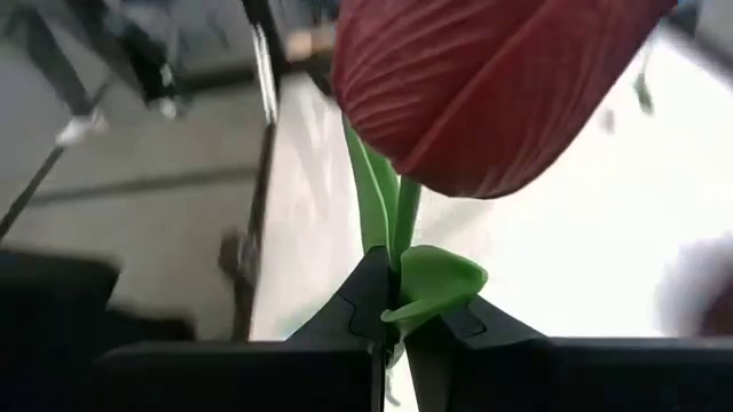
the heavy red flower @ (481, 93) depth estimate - 0.064m
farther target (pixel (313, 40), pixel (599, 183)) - Pixel (313, 40)
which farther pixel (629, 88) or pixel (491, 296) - Pixel (629, 88)
